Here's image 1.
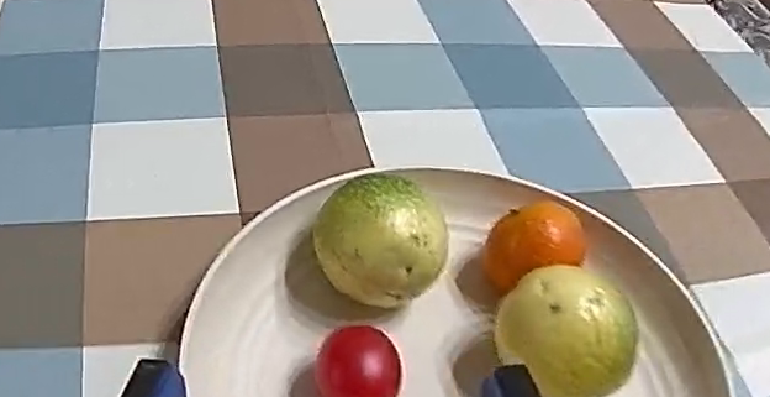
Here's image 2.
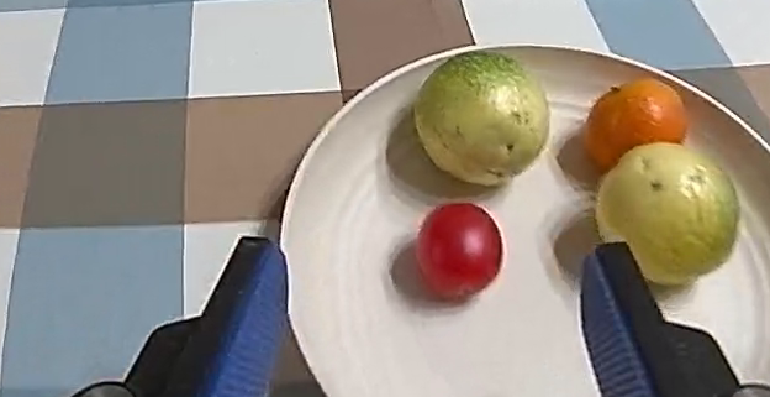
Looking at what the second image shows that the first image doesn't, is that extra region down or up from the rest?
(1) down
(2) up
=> 1
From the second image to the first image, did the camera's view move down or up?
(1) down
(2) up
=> 2
